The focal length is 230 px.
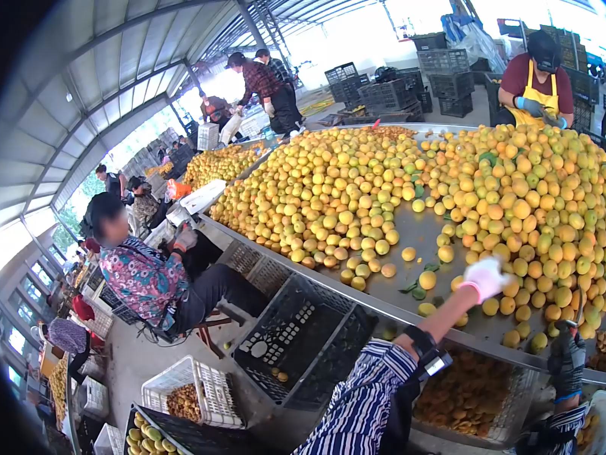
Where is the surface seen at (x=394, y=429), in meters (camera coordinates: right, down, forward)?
(0.160, 0.386, 0.291)

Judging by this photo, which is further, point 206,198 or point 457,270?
point 206,198

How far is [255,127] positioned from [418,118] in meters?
2.51

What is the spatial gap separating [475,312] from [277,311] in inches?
29.05

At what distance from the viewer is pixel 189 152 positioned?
11.368 ft

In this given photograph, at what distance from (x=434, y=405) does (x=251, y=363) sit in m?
0.71

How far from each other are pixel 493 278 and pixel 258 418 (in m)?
1.08

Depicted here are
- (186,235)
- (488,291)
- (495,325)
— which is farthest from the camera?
(186,235)

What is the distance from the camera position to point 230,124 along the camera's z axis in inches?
94.05

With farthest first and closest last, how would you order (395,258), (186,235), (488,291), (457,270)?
(186,235) > (395,258) > (457,270) > (488,291)

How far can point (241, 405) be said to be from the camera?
86.8 centimetres

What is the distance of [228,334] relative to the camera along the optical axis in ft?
4.13

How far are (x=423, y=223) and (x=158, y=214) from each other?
2909 millimetres

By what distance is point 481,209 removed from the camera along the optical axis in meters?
0.53

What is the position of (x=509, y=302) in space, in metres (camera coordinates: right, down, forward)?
(0.467, 0.172, 0.352)

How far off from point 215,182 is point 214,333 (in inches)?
43.13

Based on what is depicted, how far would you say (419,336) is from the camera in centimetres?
32.0

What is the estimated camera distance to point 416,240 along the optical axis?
67.3 cm

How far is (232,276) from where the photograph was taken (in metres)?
0.88

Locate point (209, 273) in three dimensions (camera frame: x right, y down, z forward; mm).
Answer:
(-373, 179, 860)

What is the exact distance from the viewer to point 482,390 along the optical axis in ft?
1.45

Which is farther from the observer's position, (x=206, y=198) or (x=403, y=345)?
(x=206, y=198)
